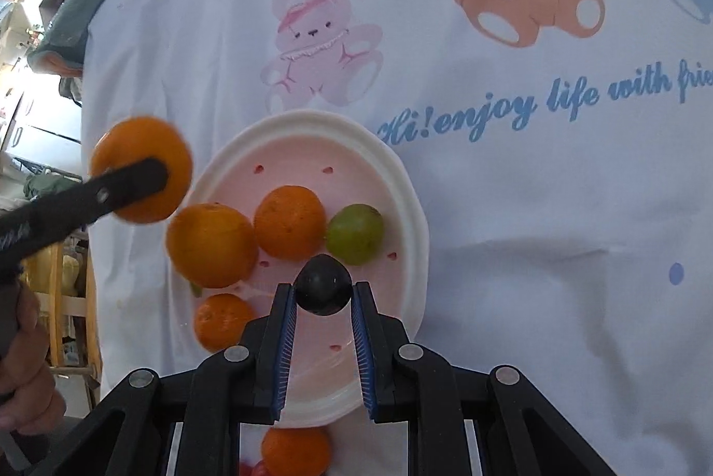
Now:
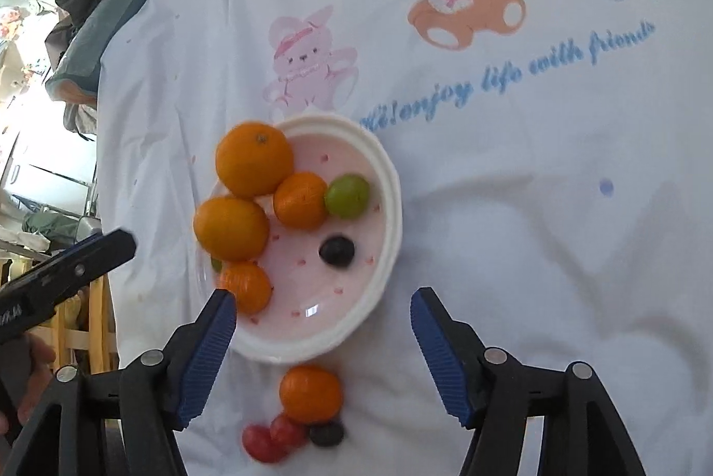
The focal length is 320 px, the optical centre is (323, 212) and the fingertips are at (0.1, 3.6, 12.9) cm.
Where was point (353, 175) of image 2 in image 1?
[365, 205]
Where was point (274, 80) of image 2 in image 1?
[275, 58]
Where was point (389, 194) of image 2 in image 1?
[411, 239]
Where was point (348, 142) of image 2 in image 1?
[360, 157]
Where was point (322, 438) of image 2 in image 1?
out of view
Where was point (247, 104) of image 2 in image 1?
[241, 85]
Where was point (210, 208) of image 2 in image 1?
[184, 218]
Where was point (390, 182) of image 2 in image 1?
[414, 223]
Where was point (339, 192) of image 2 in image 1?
[344, 228]
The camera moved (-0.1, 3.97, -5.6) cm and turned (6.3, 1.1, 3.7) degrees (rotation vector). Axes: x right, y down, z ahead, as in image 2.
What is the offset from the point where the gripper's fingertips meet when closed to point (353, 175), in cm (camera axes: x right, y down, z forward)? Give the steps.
Match in image 1: (365, 205)
Lens distortion: small
Corrected for the turn = (365, 205) rotated by (-6.3, -1.1, -3.7) degrees = (359, 238)
Parallax in y = 238 - 175 = 63 px
Pixels from centre = 238 - 212 = 26 px
Depth = (focal length × move down - pixels from centre × move ahead) / parallax = (320 × 3.97 - 26 × (-5.6)) / 63 = (1270.4 - (-145.6)) / 63 = 1416 / 63 = 22.5 cm
Right of the camera = (x - centre x) × depth / focal length = (353 - 323) × 22.5 / 320 = 2.1 cm
Down from the camera = (y - centre y) × depth / focal length = (175 - 212) × 22.5 / 320 = -2.6 cm
Offset = (right, down, depth) - fingertips = (2.1, -2.6, 22.5) - (0.1, 3.6, 12.9) = (2.0, -6.2, 9.6) cm
If I closed now, would that point be between the fingertips? no
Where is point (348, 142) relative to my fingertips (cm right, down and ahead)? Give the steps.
Match in image 1: (360, 157)
Lens distortion: small
Corrected for the turn = (360, 157) rotated by (-6.3, -1.1, -3.7) degrees = (351, 191)
Parallax in y = 191 - 142 = 49 px
Pixels from centre = 191 - 212 = -21 px
Depth = (focal length × move down - pixels from centre × move ahead) / parallax = (320 × 3.97 - (-21) × (-5.6)) / 49 = (1270.4 - 117.6) / 49 = 1152.8 / 49 = 23.5 cm
Right of the camera = (x - centre x) × depth / focal length = (348 - 323) × 23.5 / 320 = 1.8 cm
Down from the camera = (y - centre y) × depth / focal length = (142 - 212) × 23.5 / 320 = -5.1 cm
Offset = (right, down, depth) - fingertips = (1.8, -5.1, 23.5) - (0.1, 3.6, 12.9) = (1.7, -8.7, 10.6) cm
If I closed now, would that point be between the fingertips? no
